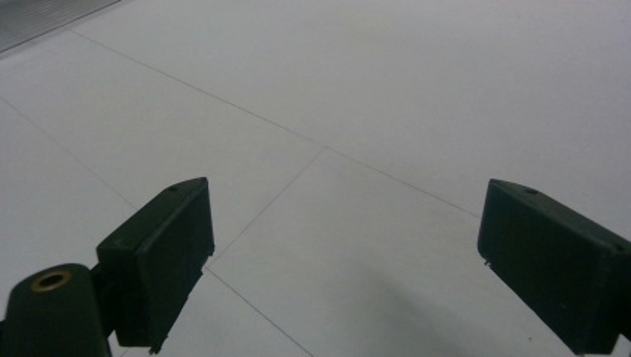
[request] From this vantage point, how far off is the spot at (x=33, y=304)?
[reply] 2.1 in
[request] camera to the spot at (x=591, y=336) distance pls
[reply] 2.6 in
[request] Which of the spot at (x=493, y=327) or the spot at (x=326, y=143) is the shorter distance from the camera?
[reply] the spot at (x=493, y=327)
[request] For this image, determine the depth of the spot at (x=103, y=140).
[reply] 8.6 in
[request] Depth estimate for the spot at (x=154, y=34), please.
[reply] 12.4 in
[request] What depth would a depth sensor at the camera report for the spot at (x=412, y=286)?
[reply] 5.4 in
